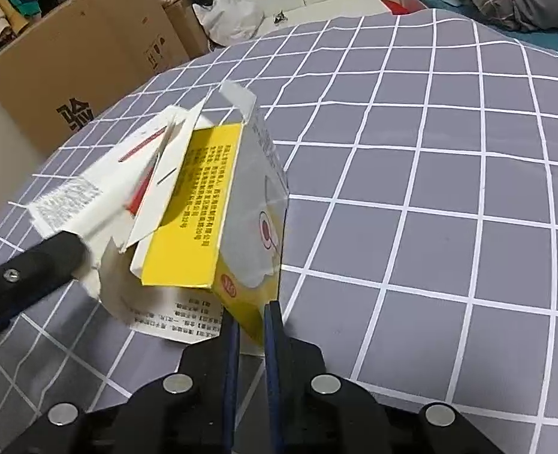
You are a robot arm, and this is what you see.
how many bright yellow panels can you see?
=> there is one bright yellow panel.
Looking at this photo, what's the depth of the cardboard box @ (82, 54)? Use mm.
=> Around 707 mm
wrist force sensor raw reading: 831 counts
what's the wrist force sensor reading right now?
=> the wrist force sensor reads 831 counts.
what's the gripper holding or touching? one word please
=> box
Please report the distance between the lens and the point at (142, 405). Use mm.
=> Around 68 mm
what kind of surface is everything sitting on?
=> grey cloth with white grid lines
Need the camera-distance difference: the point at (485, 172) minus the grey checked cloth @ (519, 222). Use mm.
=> Around 21 mm
